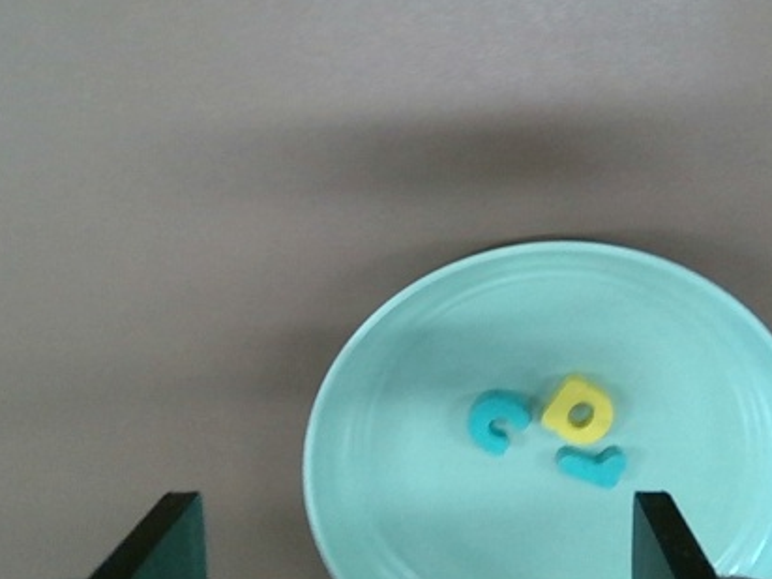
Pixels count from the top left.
end effector to the green plate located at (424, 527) axial	13.7 cm
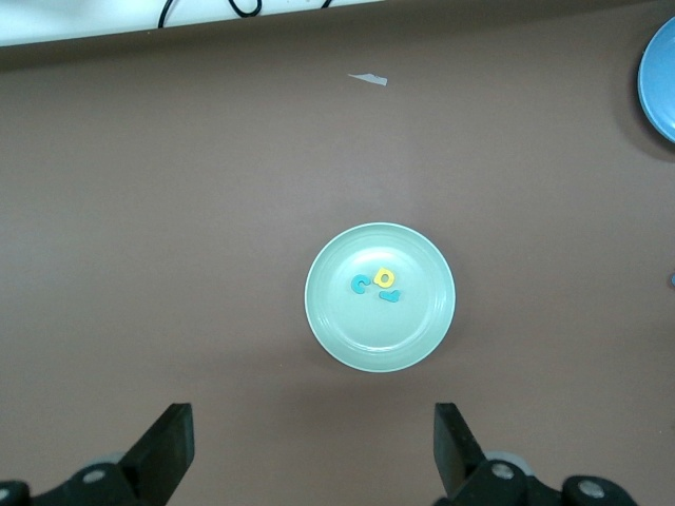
end effector to the green plate located at (326, 316) axial	38.5 cm
